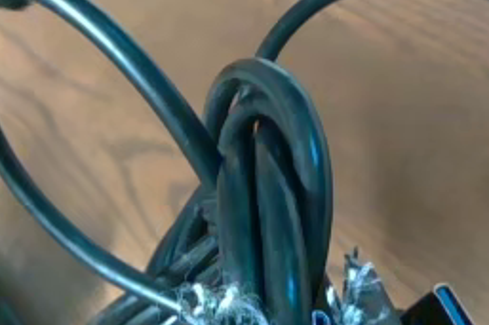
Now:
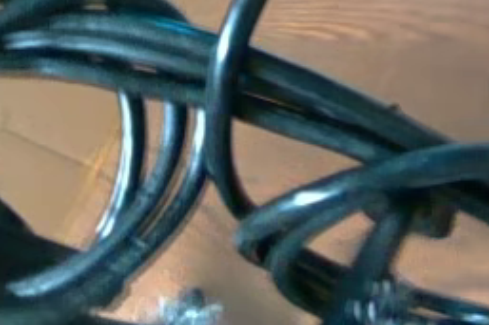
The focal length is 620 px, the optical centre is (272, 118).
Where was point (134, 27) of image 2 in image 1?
moved
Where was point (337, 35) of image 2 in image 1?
out of view
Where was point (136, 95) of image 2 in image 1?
moved
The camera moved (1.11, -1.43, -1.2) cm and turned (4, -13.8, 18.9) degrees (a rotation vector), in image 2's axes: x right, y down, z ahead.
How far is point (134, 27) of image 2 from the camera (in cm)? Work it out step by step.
Match in image 1: it moved, so can't triangulate
Depth by eye ~ 11.2 cm
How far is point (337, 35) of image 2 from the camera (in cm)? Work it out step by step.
Match in image 1: out of view, so can't triangulate
Depth by eye ~ 71.2 cm
